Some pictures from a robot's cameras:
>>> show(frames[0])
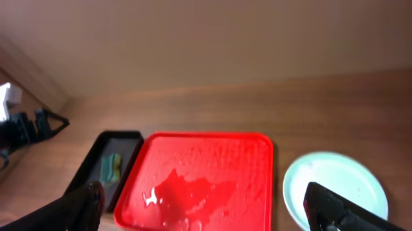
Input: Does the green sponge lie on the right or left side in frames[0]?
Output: left
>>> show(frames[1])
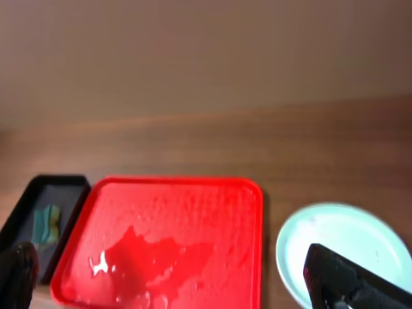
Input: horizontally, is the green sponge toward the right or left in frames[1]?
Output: left
